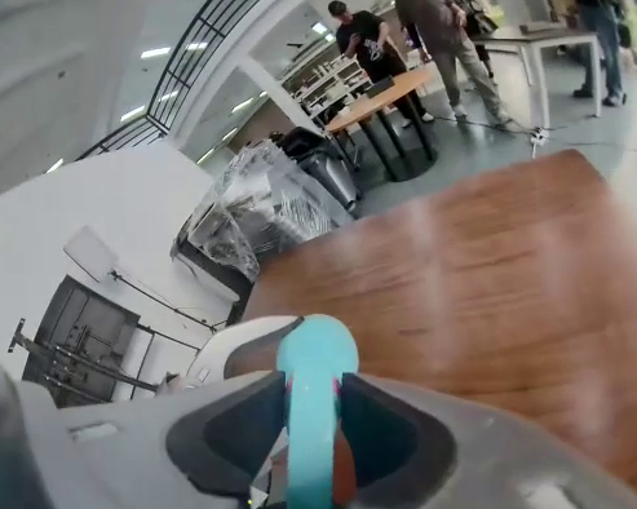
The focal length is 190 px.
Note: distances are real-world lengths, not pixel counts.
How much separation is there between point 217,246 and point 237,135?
5.326m

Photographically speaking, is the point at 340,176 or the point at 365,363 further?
the point at 340,176

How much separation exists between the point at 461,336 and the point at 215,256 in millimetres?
1060

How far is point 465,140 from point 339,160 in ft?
3.965

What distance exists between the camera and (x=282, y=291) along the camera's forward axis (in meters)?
0.551

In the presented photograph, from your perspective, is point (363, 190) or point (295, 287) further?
point (363, 190)

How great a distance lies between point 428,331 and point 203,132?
18.489 ft

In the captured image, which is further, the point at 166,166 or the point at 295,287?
the point at 166,166

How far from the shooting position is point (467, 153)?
53.48 inches

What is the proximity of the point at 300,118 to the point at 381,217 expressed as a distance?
3467mm

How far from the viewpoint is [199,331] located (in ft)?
5.258

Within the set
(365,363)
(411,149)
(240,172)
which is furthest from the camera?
(411,149)

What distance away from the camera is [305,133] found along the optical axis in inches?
58.08

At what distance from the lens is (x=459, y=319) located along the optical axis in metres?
0.236

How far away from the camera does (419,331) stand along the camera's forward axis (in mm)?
264

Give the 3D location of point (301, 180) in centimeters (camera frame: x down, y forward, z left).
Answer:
(-44.1, 113.0, 9.8)

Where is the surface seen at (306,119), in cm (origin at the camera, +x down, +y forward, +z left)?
(-233.9, 307.0, 19.0)

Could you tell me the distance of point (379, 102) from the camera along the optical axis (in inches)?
46.16

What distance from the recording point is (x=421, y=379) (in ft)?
0.724

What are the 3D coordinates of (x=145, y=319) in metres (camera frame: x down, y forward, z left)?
(0.517, 1.261, 1.461)

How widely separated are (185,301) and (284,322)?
1.931 metres

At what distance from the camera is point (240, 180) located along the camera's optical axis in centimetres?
81.7

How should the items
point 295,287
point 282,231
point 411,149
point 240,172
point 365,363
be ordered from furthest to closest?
point 411,149, point 282,231, point 240,172, point 295,287, point 365,363
